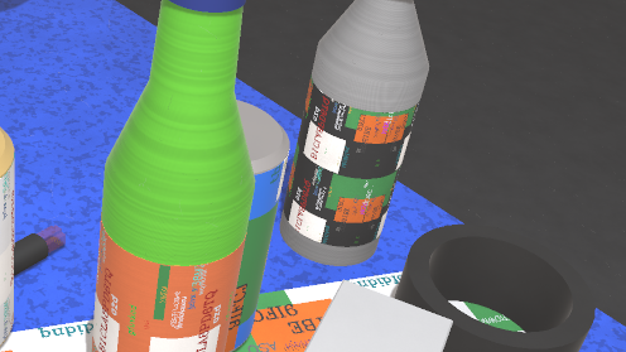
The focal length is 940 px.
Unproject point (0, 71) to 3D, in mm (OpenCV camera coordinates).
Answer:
(-233, -79, 685)

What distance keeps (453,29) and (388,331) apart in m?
2.16

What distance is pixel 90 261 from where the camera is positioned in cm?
52.7

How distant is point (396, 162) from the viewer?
1.776ft

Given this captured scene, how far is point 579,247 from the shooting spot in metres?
1.75

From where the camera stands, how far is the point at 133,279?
36.3 centimetres

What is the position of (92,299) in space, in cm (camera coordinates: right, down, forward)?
(-12.0, 6.8, 50.2)

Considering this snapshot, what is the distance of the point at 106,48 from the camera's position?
74.5 centimetres

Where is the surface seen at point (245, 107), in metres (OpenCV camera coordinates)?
(-0.033, -0.033, 0.453)

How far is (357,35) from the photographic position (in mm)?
499

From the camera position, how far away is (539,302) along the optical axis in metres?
0.53

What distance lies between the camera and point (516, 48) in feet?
8.06

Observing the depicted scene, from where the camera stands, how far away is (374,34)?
497 millimetres
